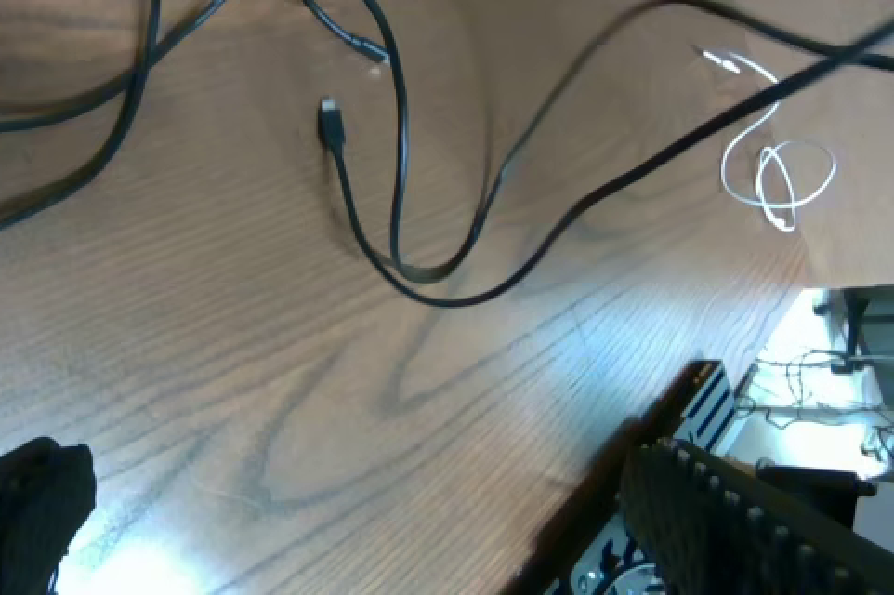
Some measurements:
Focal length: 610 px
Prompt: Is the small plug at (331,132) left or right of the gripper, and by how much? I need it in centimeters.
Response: left 1.8

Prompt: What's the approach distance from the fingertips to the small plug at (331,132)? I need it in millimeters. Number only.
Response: 274

